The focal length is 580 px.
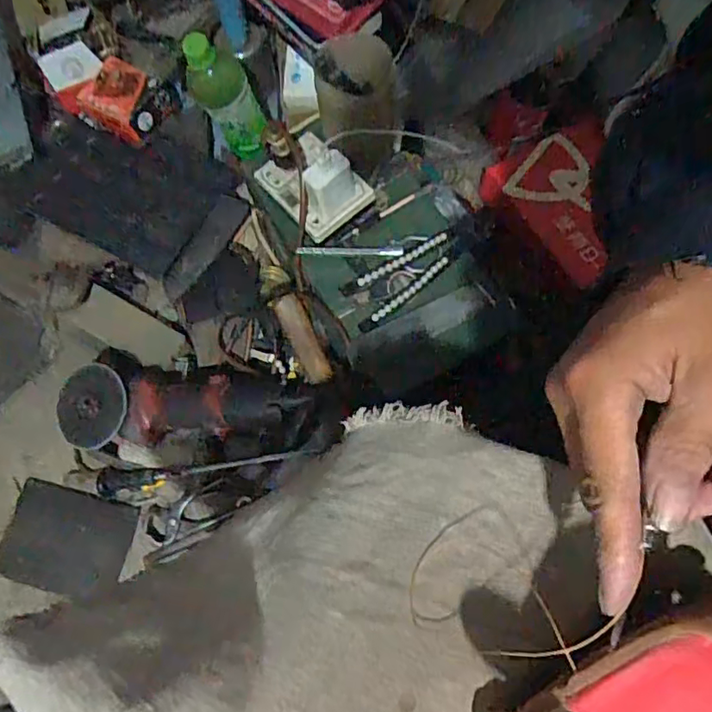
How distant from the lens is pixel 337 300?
1.902ft

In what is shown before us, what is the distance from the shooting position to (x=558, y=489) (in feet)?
1.00

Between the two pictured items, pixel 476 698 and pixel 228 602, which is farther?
pixel 228 602

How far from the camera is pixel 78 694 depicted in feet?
0.88

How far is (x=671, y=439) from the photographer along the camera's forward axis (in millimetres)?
224

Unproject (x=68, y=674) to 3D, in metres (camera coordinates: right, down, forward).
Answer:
(-0.138, 0.153, 0.279)

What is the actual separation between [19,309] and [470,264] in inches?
21.39

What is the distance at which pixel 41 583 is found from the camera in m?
0.64

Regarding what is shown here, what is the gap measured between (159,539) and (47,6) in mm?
666

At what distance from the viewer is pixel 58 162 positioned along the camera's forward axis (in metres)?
0.71

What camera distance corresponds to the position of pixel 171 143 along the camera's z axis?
2.310 ft

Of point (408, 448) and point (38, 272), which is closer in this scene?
point (408, 448)

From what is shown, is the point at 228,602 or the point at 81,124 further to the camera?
the point at 81,124

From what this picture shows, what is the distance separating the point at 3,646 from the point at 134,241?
51.3cm

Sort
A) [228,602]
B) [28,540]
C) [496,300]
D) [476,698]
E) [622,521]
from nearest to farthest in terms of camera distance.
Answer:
[622,521] < [476,698] < [228,602] < [496,300] < [28,540]

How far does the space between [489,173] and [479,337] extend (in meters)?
0.22

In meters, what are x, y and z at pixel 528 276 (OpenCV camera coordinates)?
(0.178, -0.082, 0.597)

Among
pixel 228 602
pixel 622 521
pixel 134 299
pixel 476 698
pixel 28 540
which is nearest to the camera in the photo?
pixel 622 521

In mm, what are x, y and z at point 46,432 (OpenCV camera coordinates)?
(-365, 90, 685)

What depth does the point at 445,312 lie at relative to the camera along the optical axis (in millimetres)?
577

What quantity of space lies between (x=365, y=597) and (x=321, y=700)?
0.155 ft

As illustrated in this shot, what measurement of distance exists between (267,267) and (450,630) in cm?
51.5

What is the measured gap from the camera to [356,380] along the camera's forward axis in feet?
1.96
